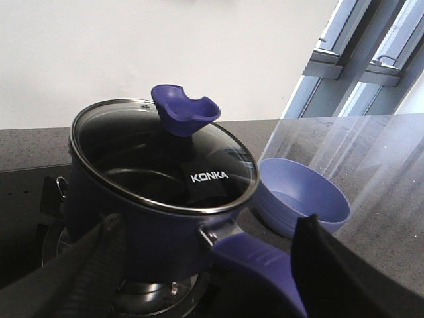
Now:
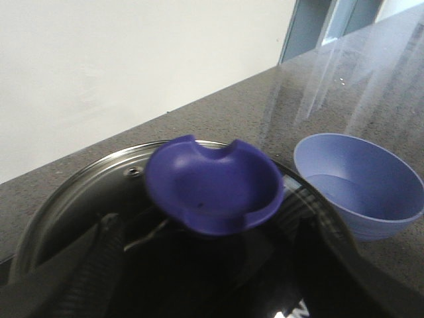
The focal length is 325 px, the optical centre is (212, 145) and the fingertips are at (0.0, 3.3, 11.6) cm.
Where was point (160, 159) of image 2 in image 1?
[161, 89]
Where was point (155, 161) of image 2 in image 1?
[158, 88]
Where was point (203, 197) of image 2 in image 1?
[177, 110]
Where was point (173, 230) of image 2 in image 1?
[160, 130]
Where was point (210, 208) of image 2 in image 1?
[178, 114]
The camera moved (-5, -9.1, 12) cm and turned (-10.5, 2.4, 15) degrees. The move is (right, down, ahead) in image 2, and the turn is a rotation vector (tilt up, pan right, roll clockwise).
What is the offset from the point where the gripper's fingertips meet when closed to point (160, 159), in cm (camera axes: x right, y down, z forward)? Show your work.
In image 1: (161, 89)
Lens distortion: small
Without the rotation = (161, 89) rotated by (10.5, -2.4, -15) degrees = (123, 43)
Shift in y = 43 − 159 = -116 px
Pixels from centre = 43 − 145 = -102 px
Depth = (focal length × move down − pixels from centre × move ahead) / shift = (325 × (-9.1) − (-102) × 12) / (-116) = (-2957.5 − (-1224)) / (-116) = -1733.5 / (-116) = 14.9 cm
Right of the camera = (x − centre x) × depth / focal length = (160 − 212) × 14.9 / 325 = -2.4 cm
Down from the camera = (y − centre y) × depth / focal length = (159 − 145) × 14.9 / 325 = 0.6 cm
Offset = (right, down, depth) − fingertips = (-2.4, 0.6, 14.9) − (0.0, 3.3, 11.6) = (-2.4, -2.7, 3.3) cm
Between the fingers? no
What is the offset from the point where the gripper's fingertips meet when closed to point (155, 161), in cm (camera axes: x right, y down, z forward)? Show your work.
In image 1: (158, 88)
Lens distortion: small
Without the rotation = (158, 88) rotated by (10.5, -2.4, -15) degrees = (119, 43)
Shift in y = 43 − 161 = -118 px
Pixels from centre = 43 − 145 = -102 px
Depth = (focal length × move down − pixels from centre × move ahead) / shift = (325 × (-9.1) − (-102) × 12) / (-118) = (-2957.5 − (-1224)) / (-118) = -1733.5 / (-118) = 14.7 cm
Right of the camera = (x − centre x) × depth / focal length = (155 − 212) × 14.7 / 325 = -2.6 cm
Down from the camera = (y − centre y) × depth / focal length = (161 − 145) × 14.7 / 325 = 0.7 cm
Offset = (right, down, depth) − fingertips = (-2.6, 0.7, 14.7) − (0.0, 3.3, 11.6) = (-2.6, -2.6, 3.1) cm
Between the fingers? no
